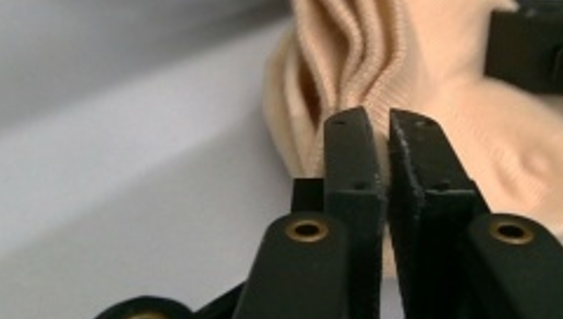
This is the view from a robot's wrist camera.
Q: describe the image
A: A close-up from a gripper camera shows black jaws with brass-coloured pivots at a bunched peach cloth on a pale surface, with a dark object partly visible at the upper right.
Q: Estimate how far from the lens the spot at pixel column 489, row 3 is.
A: About 13.7 cm
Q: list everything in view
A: Black gripper jaws, a peach-coloured folded fabric item, a pale grey-white surface and part of a dark object at the right edge.
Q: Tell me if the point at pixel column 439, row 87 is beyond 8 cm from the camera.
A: Yes
